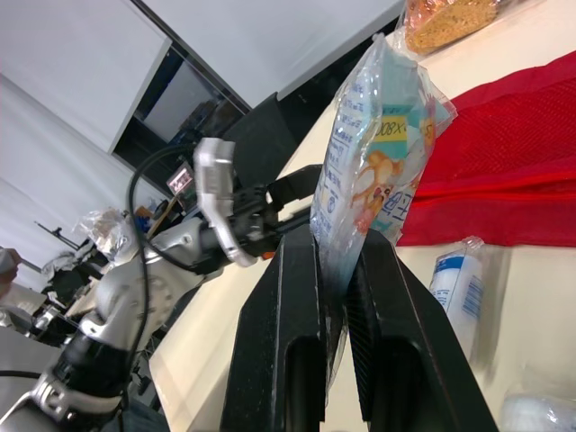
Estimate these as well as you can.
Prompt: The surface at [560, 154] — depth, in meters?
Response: It's about 0.223 m away.

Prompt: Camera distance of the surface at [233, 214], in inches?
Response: About 11.3 in.

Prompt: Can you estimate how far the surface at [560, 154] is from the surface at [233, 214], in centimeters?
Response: My estimate is 23.1 cm.

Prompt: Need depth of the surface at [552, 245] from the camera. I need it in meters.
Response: The camera is 0.205 m from the surface at [552, 245].

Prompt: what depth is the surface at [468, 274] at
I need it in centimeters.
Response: Roughly 21.6 cm.

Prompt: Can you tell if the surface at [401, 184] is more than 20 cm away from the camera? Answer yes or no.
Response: No.

